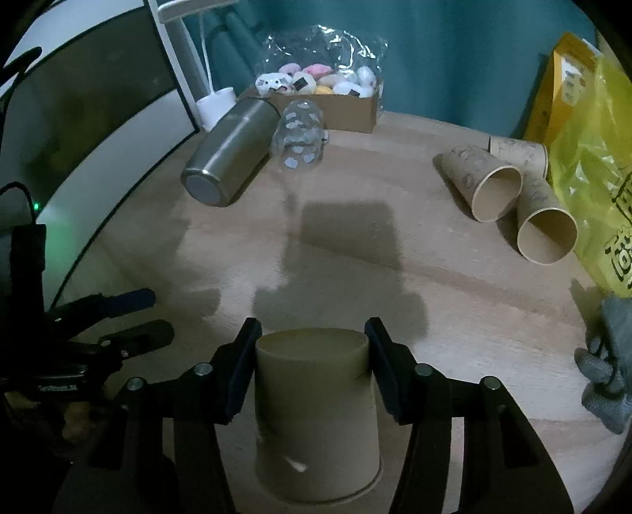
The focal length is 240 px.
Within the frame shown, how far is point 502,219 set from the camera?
0.688 feet

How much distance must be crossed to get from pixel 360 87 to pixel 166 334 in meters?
0.413

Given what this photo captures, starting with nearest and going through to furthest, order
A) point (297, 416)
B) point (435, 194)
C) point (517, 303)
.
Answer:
1. point (297, 416)
2. point (517, 303)
3. point (435, 194)

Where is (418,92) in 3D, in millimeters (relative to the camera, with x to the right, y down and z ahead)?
(198, -310, 345)

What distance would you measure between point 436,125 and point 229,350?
1.498 feet

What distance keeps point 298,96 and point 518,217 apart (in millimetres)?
341

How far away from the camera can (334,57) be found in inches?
11.84

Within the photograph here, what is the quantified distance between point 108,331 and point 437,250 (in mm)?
372

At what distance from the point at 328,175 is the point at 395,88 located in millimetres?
261

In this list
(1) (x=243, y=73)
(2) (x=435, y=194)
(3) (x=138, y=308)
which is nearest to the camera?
(3) (x=138, y=308)

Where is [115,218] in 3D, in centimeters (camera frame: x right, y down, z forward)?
(-37.0, -7.7, 34.3)

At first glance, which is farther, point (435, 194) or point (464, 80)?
point (464, 80)

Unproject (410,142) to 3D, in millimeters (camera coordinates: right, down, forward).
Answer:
(147, -175, 316)

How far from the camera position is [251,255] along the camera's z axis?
235 millimetres

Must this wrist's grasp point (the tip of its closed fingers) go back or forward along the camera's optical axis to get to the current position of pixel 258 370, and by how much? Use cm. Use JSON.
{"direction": "back", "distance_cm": 3.7}

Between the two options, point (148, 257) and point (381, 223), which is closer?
point (381, 223)

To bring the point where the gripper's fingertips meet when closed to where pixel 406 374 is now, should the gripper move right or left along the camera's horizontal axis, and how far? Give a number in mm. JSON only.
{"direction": "right", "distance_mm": 32}

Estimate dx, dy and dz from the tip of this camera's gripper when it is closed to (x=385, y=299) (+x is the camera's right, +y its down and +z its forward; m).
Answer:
(0.058, -0.004, 0.059)

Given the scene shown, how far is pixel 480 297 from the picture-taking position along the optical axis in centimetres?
17.1

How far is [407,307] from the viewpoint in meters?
0.181

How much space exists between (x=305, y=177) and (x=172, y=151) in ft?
1.201

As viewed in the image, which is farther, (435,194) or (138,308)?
(435,194)

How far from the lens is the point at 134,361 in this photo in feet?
0.598

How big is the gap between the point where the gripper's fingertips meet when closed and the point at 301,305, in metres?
0.068

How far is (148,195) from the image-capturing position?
354 mm

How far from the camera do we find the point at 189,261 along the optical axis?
0.801 feet

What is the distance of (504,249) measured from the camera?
19.0cm
